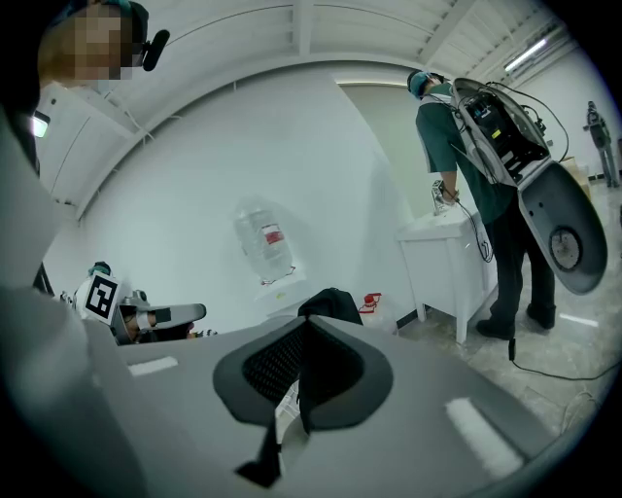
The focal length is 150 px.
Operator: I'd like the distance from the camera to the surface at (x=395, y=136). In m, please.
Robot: 1.268 m
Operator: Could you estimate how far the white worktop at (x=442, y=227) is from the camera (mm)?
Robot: 670 mm
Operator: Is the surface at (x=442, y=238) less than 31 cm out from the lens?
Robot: nope
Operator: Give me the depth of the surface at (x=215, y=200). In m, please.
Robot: 0.958 m
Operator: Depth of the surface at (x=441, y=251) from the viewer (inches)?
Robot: 28.5 in
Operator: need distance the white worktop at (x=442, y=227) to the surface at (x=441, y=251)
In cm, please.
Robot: 15.8 cm
